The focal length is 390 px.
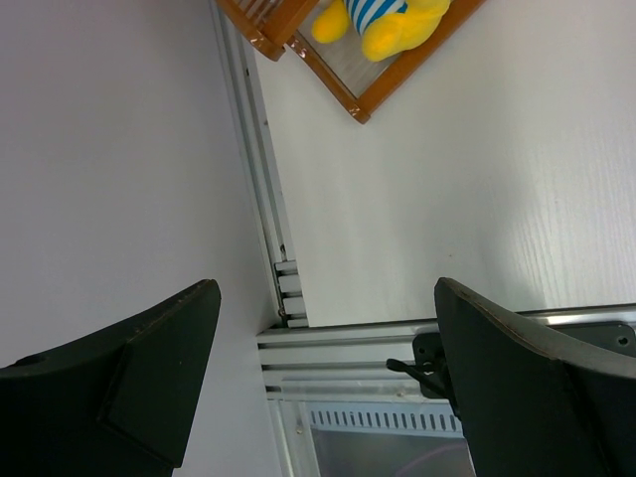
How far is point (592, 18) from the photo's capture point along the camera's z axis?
33.0 centimetres

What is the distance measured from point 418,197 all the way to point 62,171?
33.7 cm

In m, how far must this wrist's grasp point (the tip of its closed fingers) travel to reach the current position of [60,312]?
0.274

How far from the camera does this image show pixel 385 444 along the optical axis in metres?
0.461

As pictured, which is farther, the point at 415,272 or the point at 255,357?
the point at 255,357

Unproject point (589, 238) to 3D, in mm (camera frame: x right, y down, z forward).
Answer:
(244, -1, 351)

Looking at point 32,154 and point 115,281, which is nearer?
point 32,154

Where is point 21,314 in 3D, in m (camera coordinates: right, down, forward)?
(-0.227, 0.057, 0.289)

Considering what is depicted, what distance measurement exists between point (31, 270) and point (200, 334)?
0.254 metres

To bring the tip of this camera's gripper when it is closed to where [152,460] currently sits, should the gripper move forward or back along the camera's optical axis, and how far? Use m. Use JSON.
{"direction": "back", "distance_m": 0.055}

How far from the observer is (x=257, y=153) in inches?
20.23

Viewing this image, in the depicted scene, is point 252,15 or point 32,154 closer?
point 252,15

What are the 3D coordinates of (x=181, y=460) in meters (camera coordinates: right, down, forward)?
(-0.042, 0.065, 0.113)

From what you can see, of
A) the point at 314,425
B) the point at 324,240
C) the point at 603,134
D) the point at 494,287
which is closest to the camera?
the point at 603,134

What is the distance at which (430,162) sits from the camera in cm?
40.1

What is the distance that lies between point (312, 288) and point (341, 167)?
0.151m

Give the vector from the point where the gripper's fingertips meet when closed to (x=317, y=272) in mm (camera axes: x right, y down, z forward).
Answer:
(-8, 22, 324)

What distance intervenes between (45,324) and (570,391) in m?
0.355

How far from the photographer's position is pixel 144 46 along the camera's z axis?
433mm

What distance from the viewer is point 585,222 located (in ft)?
1.151

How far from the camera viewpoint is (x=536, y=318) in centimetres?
37.7

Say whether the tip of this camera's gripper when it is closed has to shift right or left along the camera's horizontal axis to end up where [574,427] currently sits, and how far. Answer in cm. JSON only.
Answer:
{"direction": "right", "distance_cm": 4.1}

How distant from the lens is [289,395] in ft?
1.670

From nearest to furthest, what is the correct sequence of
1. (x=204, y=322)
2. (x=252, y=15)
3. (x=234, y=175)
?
(x=204, y=322)
(x=252, y=15)
(x=234, y=175)

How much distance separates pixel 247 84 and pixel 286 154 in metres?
0.117

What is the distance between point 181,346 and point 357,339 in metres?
0.374

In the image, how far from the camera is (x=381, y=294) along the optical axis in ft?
1.451
